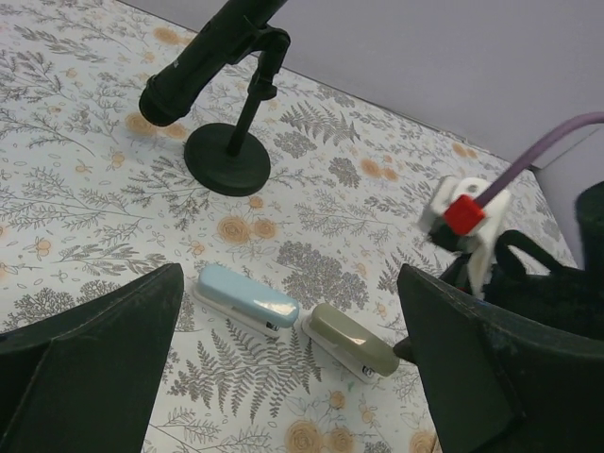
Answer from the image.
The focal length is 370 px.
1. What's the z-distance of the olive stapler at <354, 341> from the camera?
About 15.1 in from the camera.
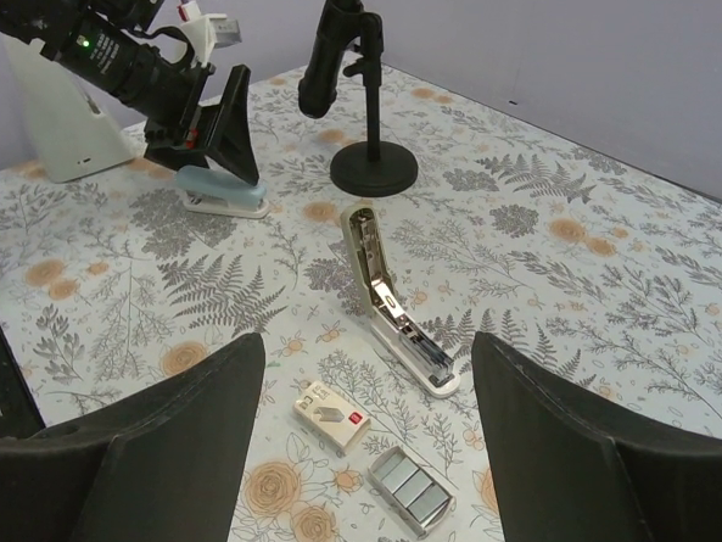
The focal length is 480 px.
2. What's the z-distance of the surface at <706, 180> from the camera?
About 23.5 in from the camera.
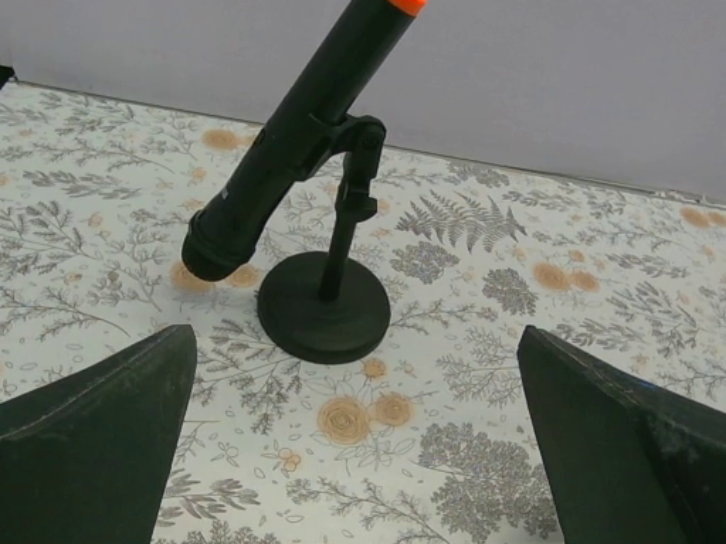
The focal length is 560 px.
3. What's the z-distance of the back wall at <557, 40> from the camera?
About 24.2 in from the camera.
